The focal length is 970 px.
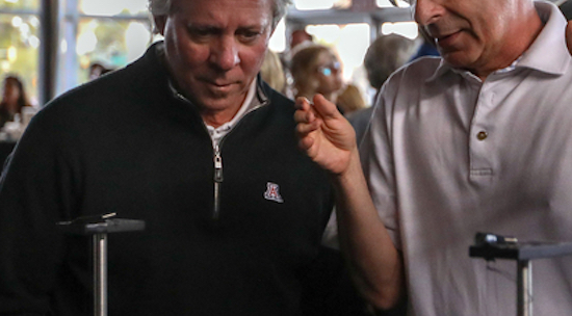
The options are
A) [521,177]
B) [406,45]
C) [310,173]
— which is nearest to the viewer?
[521,177]

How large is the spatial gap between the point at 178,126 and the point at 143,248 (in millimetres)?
210

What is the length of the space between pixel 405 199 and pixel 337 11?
361 inches

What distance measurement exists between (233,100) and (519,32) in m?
0.47

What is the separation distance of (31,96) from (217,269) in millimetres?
9573

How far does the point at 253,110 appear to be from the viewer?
1.66m

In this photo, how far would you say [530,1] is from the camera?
1522mm

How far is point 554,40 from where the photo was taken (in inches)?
57.4

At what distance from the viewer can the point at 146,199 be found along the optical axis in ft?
5.13

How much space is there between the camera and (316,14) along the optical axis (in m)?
10.7

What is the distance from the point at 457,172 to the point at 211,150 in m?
0.41

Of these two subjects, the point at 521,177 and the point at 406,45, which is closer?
the point at 521,177

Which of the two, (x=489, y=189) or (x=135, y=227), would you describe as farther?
(x=489, y=189)

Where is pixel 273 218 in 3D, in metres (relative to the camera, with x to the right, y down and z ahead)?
(-0.02, 0.10, 1.63)

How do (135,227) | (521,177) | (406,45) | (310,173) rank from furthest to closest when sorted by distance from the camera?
1. (406,45)
2. (310,173)
3. (521,177)
4. (135,227)

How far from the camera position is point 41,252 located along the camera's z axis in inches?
60.3

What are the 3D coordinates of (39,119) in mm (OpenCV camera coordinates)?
(-400, -63, 1589)

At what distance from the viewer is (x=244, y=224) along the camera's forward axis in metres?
1.61

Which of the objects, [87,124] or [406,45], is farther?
[406,45]

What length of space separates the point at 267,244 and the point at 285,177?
4.7 inches

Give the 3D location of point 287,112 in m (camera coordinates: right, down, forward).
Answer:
(0.00, -0.08, 1.73)

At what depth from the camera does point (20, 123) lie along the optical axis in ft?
24.3

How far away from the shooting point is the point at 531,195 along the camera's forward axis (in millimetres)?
1391
